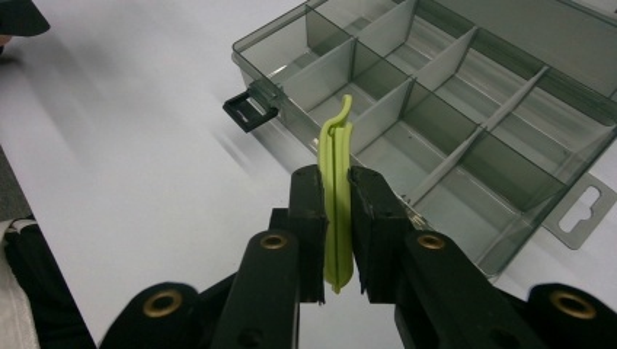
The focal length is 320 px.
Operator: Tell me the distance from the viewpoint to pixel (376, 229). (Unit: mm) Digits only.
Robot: 67
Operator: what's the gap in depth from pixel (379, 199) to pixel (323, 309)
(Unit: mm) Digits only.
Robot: 93
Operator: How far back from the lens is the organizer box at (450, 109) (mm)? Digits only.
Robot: 175
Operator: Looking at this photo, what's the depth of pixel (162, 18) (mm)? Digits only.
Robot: 285
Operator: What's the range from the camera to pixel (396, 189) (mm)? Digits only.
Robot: 196
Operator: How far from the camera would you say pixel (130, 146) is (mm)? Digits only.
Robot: 222
